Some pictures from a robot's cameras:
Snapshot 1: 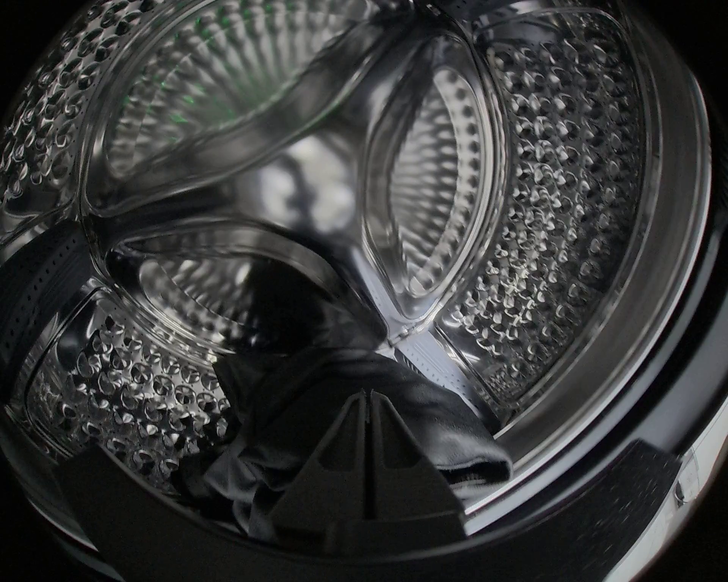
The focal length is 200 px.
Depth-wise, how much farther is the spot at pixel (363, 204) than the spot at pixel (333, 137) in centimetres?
4.0

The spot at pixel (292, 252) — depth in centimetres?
17.5

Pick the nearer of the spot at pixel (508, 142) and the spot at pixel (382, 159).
spot at pixel (382, 159)

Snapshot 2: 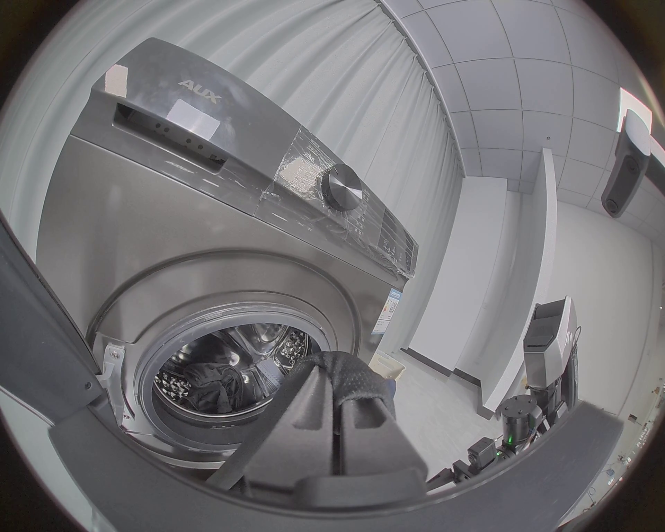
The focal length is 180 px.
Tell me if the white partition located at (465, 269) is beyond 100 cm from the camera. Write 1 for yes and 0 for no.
1

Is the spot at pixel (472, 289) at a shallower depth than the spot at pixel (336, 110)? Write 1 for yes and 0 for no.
0

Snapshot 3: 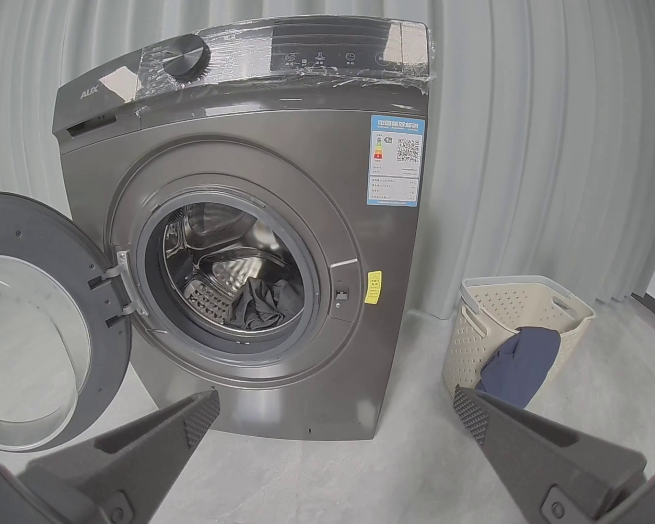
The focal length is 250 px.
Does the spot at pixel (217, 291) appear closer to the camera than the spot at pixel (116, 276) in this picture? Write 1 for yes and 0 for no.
0

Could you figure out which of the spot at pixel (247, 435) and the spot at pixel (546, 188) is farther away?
spot at pixel (546, 188)

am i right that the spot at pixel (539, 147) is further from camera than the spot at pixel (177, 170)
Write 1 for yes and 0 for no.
1

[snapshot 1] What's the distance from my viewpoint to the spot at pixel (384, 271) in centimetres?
22.3

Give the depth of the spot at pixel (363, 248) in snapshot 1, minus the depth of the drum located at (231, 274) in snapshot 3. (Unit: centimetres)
-49.7

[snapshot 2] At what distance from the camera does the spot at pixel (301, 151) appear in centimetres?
17.5

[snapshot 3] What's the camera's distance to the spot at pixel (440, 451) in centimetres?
51.1

